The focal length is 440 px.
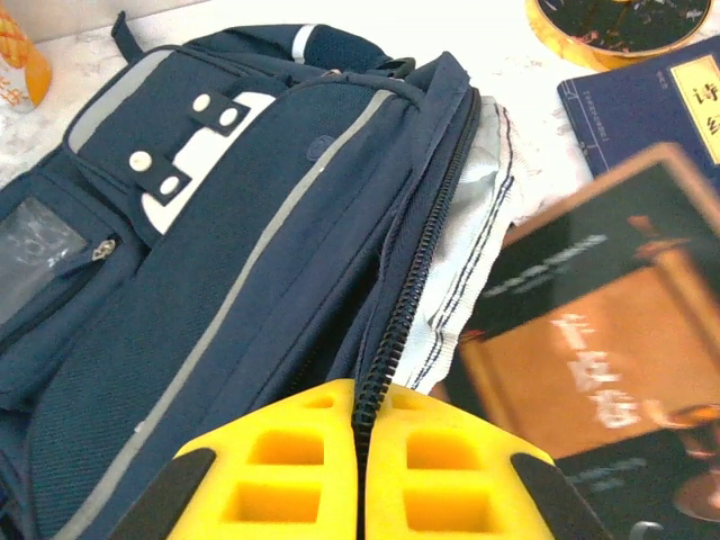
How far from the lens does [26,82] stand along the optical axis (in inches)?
16.21

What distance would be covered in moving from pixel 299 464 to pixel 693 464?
0.172 meters

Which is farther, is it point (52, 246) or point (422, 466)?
point (52, 246)

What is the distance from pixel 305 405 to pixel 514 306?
0.163 meters

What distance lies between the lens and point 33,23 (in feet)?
1.412

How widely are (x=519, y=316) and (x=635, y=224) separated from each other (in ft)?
0.213

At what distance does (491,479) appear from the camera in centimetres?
5.8

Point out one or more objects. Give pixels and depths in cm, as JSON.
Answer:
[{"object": "blue book", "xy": [658, 102], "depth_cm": 36.1}]

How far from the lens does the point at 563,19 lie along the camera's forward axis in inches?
15.18

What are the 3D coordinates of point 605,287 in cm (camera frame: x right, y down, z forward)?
(11.0, 0.9, 19.5)

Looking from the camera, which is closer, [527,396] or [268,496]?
[268,496]

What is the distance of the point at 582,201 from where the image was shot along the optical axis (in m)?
0.206

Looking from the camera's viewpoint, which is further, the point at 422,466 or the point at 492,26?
the point at 492,26

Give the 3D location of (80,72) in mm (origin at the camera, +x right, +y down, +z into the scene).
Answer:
(-281, -197, 440)

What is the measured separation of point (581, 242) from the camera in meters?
0.204

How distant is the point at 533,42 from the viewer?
0.406 meters

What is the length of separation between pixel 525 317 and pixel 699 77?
0.305m

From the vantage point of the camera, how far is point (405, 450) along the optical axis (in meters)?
0.067
